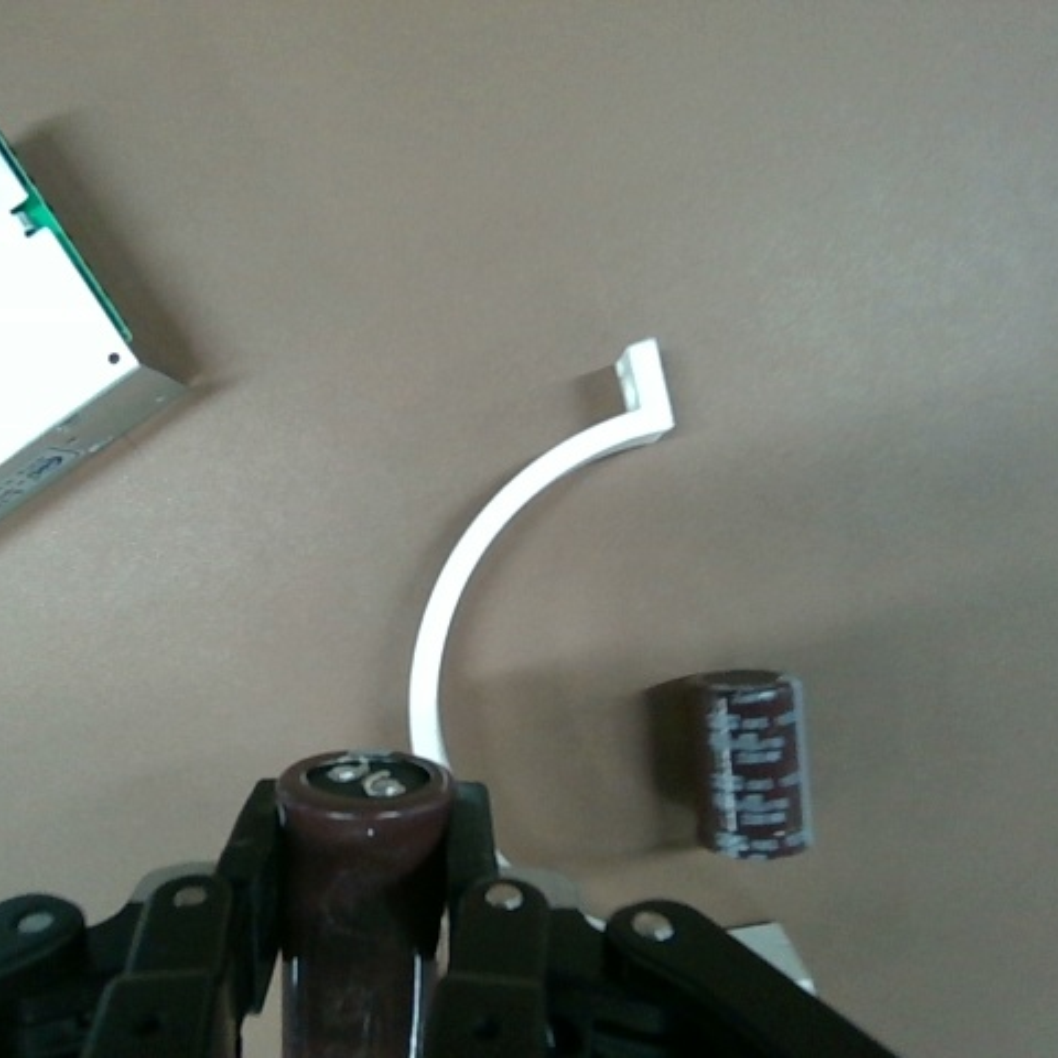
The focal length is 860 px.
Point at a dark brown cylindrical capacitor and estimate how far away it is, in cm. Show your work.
Location: (754, 792)
Edges: (702, 769), (806, 760)
Apparent span = sqrt((806 - 702)**2 + (769 - 760)**2) = 104 px
Physical span ~ 2.7 cm
Depth = focal length * physical span / apparent span = 860 * 2.7 / 104 = 22.3 cm
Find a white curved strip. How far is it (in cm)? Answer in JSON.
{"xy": [646, 419], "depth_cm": 22.7}
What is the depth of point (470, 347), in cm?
25.4
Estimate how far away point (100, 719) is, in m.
0.262
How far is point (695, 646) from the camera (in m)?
0.254
